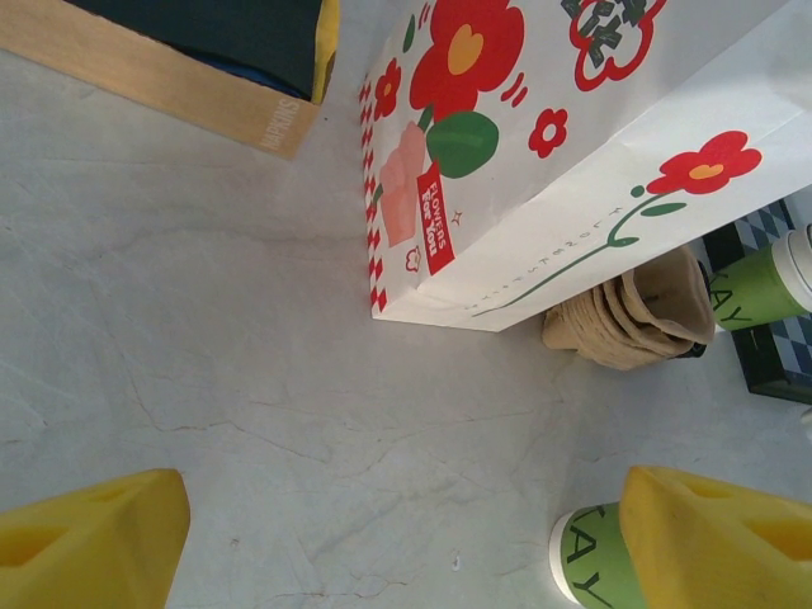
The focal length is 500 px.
left or right: the paper bag at (551, 145) position relative to gripper in the image?
right

Within the camera frame, is the paper bag at (551, 145) situated up or down from the lidless green cup at (590, 563)?
up

Quick check: is the end effector to the left of the lidless green cup at (590, 563)?
yes

